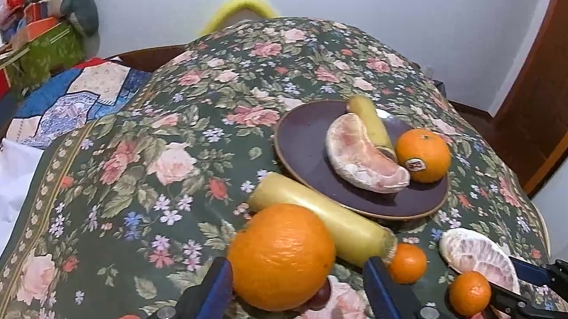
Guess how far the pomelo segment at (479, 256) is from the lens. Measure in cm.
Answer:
Maybe 19.0 centimetres.
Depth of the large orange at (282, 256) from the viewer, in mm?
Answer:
Depth: 127 millimetres.
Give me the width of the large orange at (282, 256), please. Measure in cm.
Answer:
About 5.8 centimetres across.
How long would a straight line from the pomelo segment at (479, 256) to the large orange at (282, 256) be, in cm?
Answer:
18.4 centimetres
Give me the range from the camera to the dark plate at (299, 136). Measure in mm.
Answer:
Roughly 272 millimetres.
